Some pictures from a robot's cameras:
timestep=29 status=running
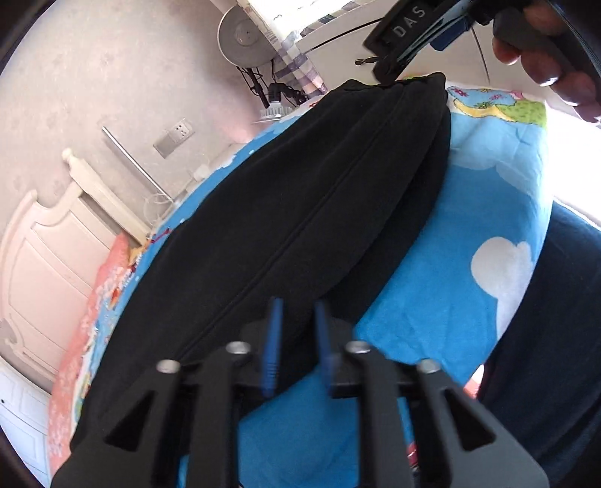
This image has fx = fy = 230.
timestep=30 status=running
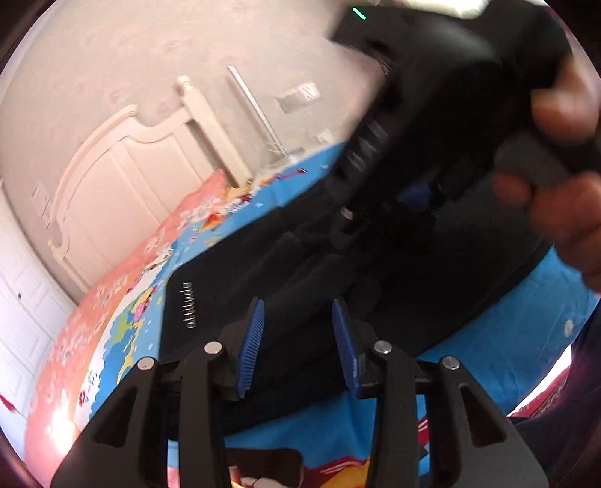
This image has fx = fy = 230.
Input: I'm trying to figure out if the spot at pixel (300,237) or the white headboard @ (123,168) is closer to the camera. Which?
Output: The spot at pixel (300,237).
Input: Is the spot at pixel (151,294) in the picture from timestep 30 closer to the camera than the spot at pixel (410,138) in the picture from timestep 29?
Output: No.
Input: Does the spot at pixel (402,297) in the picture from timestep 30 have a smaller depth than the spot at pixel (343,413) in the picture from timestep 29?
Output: No.
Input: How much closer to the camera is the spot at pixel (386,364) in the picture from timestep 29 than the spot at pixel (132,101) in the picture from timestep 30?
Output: 0.65 meters.
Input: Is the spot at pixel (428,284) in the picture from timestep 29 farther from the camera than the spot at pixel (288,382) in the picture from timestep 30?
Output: No.
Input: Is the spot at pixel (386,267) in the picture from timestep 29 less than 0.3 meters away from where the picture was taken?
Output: Yes.
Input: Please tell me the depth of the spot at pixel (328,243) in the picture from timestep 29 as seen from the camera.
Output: About 0.13 meters.
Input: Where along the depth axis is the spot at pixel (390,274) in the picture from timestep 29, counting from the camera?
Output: About 0.12 meters.
